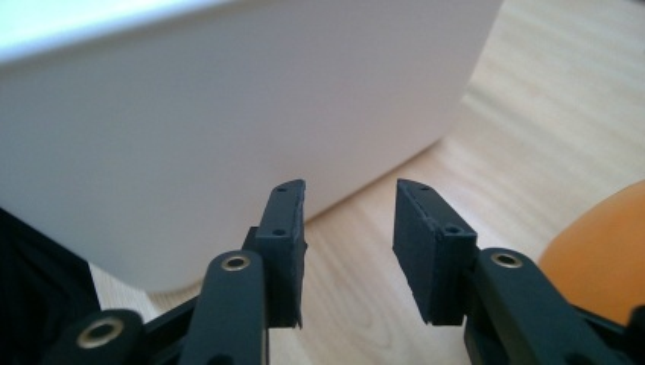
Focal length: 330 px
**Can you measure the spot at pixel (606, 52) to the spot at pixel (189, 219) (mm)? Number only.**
406

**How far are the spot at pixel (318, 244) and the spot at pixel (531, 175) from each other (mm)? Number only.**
159

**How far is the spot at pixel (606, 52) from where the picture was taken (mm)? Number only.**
322

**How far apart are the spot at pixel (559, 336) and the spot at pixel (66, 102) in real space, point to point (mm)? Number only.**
119

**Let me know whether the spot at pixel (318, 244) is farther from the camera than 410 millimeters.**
no

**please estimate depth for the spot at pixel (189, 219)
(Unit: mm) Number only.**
148

